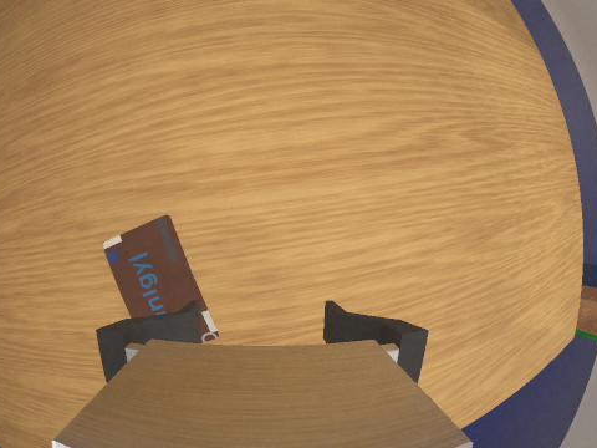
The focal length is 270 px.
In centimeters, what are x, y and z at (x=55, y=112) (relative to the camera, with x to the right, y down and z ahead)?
(-18.7, -9.0, 13.7)

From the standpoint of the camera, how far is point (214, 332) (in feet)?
0.517

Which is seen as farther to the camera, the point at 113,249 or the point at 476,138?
the point at 476,138

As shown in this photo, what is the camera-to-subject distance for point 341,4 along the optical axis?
7.01 inches

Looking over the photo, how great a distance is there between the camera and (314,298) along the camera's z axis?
0.170m

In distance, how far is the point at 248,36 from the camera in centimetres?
16.4

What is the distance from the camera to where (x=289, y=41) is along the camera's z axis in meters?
0.169

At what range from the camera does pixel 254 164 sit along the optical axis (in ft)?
0.538

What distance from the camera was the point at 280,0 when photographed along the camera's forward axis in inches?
6.66

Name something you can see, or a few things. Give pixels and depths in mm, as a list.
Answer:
- card (156, 273): 152 mm

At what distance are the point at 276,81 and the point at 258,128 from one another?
0.126 feet

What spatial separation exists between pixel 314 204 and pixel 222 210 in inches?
2.26

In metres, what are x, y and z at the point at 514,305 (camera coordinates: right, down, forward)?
(0.222, 0.080, 0.206)

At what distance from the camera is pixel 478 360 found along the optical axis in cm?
19.8

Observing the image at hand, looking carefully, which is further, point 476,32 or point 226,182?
point 476,32

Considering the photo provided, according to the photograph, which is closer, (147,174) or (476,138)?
(147,174)

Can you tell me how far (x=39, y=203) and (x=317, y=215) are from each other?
0.684 feet

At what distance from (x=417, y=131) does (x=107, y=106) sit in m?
0.230
